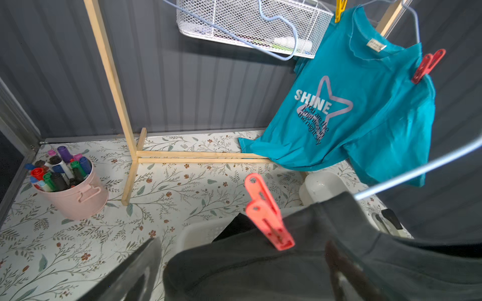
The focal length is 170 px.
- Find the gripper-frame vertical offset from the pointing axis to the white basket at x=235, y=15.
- up 0.168m
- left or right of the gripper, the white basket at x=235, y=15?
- left
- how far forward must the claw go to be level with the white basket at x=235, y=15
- 0.392m
